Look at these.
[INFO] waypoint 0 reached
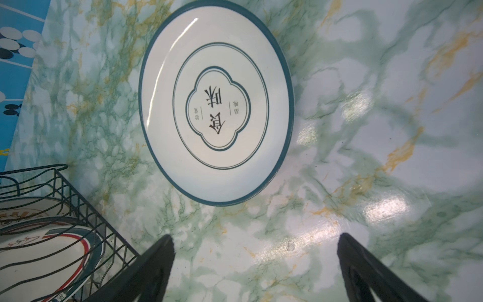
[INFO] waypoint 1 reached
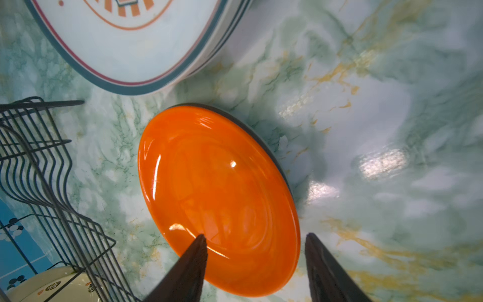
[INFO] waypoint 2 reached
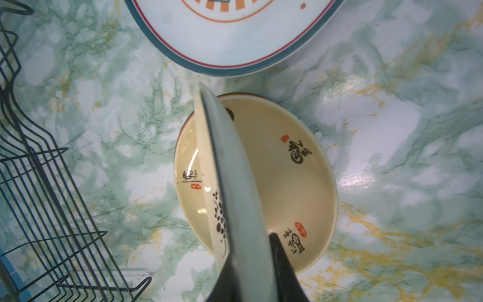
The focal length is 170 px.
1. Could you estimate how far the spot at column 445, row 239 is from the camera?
Maybe 14.0 cm.
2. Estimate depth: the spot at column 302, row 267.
The depth is 13.4 cm.
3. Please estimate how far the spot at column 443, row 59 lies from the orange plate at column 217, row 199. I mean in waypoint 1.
Approximately 16.0 cm.
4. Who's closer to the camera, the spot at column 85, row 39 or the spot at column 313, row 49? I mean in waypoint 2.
The spot at column 313, row 49 is closer to the camera.
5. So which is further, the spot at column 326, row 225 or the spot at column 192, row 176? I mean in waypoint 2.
Probably the spot at column 192, row 176.
